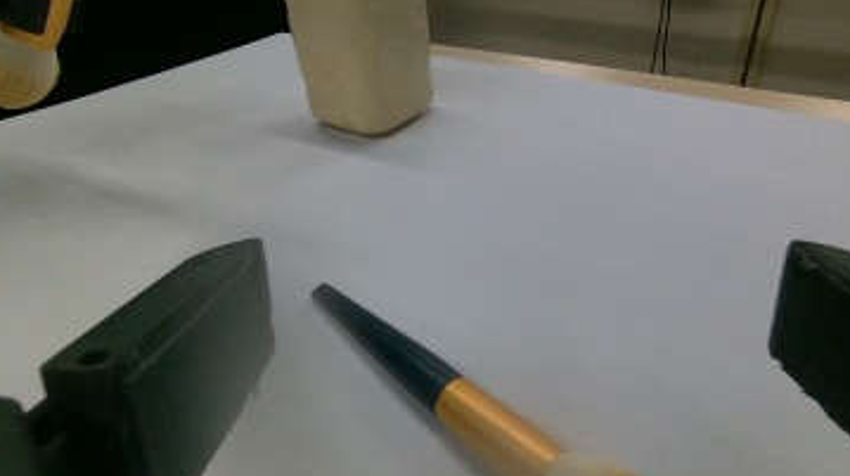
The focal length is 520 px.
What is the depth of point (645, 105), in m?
0.410
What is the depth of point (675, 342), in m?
0.209
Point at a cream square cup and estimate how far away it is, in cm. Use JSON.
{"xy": [356, 8], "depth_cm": 33.1}
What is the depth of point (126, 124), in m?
0.441
